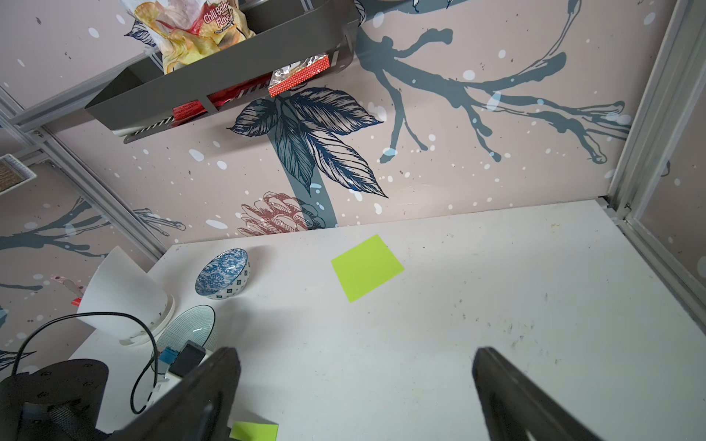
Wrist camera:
Operator: How much more must the gripper move forward for its fingers to be level with the paper @ (368, 264)? In centimeters, please. Answer in JSON.
Robot: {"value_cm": 34.9}
Operator: Identify whether the paper @ (368, 264) is left or right of the gripper in the image. Answer in JSON.
Robot: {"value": "right"}
